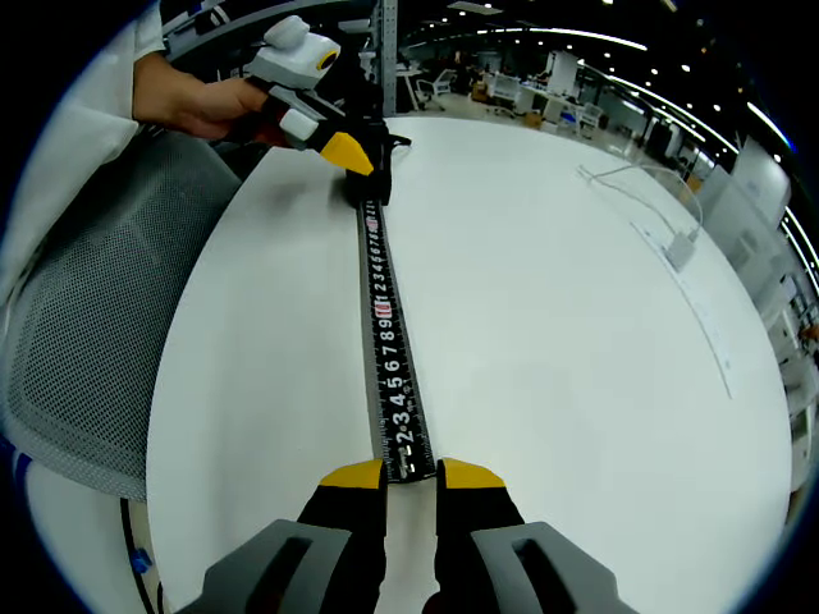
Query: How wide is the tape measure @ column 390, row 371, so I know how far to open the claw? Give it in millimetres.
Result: roughly 26 millimetres
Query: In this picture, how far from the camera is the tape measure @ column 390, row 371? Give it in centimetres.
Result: roughly 14.4 centimetres
